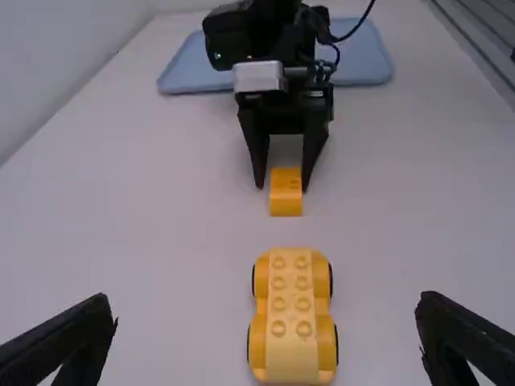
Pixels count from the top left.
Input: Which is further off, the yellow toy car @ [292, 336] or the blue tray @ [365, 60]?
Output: the blue tray
